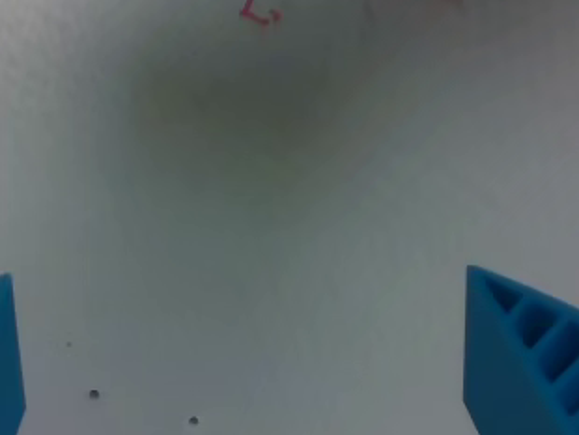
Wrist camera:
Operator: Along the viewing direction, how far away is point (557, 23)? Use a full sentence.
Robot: Point (557, 23) is at a depth of 33.2 centimeters.
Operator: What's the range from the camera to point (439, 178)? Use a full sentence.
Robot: The z-distance from the camera to point (439, 178) is 34.8 centimeters.
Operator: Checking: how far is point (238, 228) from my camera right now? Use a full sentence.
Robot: Measured from the camera, point (238, 228) is 35.1 centimeters away.
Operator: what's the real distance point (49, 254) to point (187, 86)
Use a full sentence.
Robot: Point (49, 254) and point (187, 86) sit about 7.0 centimeters from each other.
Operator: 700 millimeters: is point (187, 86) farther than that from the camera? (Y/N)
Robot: N.
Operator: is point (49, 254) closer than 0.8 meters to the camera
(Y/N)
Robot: Y.
